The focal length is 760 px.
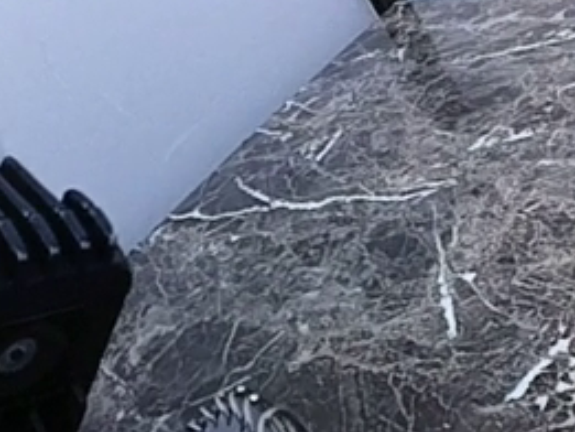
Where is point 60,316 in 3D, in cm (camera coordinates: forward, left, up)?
(10.2, 3.2, -1.4)

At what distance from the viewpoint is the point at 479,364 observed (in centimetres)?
32.6

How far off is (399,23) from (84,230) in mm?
674

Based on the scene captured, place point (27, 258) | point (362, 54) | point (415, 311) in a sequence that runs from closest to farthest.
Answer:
point (27, 258) → point (415, 311) → point (362, 54)

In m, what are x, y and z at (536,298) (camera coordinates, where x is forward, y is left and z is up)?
(0.339, -0.116, -0.037)

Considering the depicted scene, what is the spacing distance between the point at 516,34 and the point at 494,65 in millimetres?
44

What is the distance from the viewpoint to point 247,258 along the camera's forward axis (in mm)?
519

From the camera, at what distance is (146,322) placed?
0.528 metres

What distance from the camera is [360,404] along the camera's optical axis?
348mm

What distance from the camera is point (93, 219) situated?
10.4 cm

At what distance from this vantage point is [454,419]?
1.010 feet

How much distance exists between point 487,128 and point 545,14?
0.540ft

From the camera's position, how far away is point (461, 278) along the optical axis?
37.9 cm

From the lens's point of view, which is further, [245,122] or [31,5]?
[245,122]

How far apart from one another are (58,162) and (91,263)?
23.10 inches

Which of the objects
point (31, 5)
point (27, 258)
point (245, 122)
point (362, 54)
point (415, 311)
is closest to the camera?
point (27, 258)

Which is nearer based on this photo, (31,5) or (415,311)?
(415,311)

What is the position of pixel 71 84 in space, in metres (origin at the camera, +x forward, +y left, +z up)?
(0.661, 0.194, 0.121)

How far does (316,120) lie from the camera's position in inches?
25.57

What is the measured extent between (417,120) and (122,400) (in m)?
0.286

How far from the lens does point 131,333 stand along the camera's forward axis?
530mm

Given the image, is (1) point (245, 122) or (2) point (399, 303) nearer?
(2) point (399, 303)

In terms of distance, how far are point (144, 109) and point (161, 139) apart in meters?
0.035
